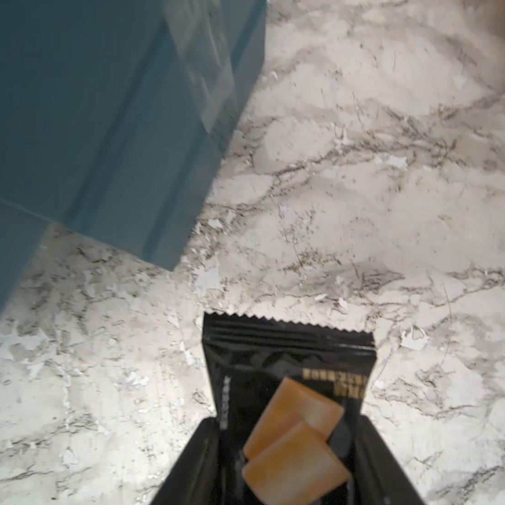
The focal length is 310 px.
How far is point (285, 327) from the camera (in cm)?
8.0
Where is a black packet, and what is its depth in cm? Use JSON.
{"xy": [257, 351], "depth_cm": 7.6}
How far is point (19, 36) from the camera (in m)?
0.07
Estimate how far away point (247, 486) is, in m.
0.07
